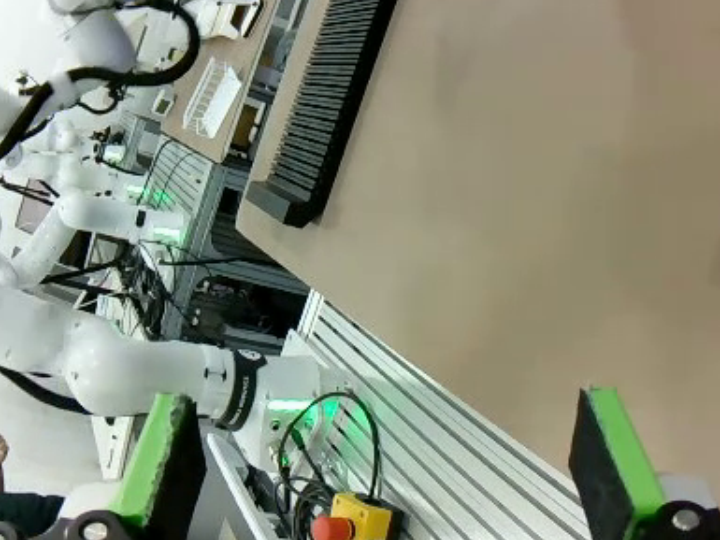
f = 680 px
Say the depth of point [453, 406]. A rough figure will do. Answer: I'd estimate 809mm.
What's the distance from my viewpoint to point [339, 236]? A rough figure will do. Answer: Looks like 818mm.
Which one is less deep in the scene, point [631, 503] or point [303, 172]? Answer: Point [631, 503] sits closer.
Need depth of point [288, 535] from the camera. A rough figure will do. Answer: It's roughly 1056mm from the lens.
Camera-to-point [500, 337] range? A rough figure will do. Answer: Its depth is about 538mm.
